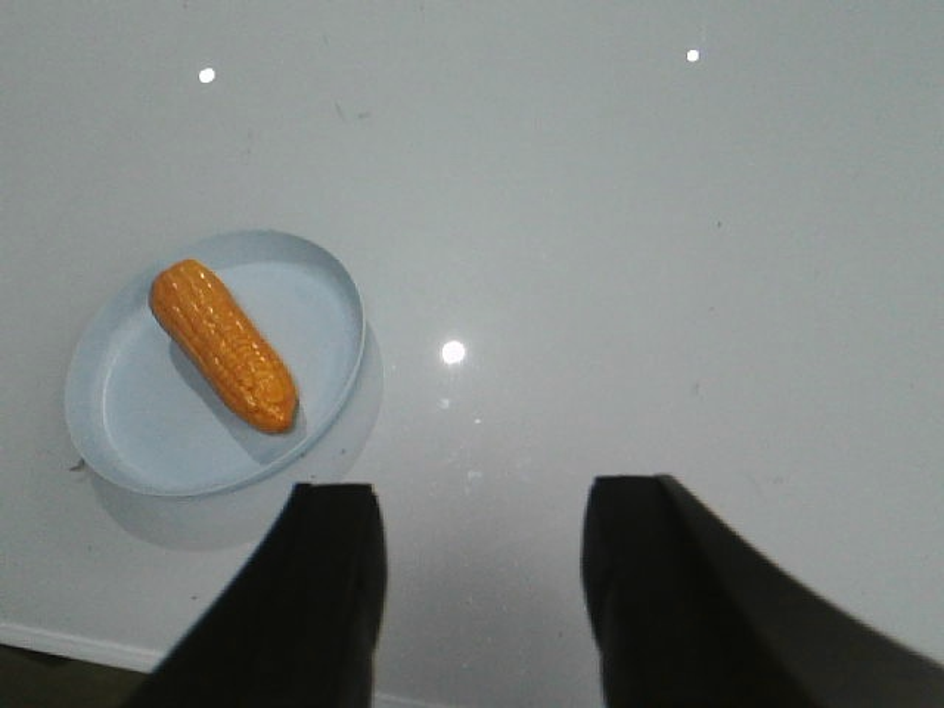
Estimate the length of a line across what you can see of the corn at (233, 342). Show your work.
Physical span: about 3.8 cm
Opposite edges: (200, 369), (254, 326)
Apparent span = sqrt((254 - 200)^2 + (369 - 326)^2) = 69 px
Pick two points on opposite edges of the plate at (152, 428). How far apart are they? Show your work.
Physical span: about 18.3 cm
Opposite edges: (72, 439), (358, 295)
Apparent span = sqrt((358 - 72)^2 + (439 - 295)^2) = 320 px
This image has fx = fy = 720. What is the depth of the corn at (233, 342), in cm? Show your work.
Distance from the camera = focal length * physical span / apparent span = 720 * 3.8 / 69 = 39.7 cm
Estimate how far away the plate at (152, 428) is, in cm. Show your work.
Distance from the camera = focal length * physical span / apparent span = 720 * 18.3 / 320 = 41.2 cm
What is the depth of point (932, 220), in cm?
43.9
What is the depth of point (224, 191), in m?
0.543
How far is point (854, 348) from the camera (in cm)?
40.0
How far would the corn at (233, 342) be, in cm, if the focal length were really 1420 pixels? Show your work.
Distance from the camera = focal length * physical span / apparent span = 1420 * 3.8 / 69 = 78.2 cm
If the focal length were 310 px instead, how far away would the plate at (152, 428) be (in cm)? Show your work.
Distance from the camera = focal length * physical span / apparent span = 310 * 18.3 / 320 = 17.7 cm
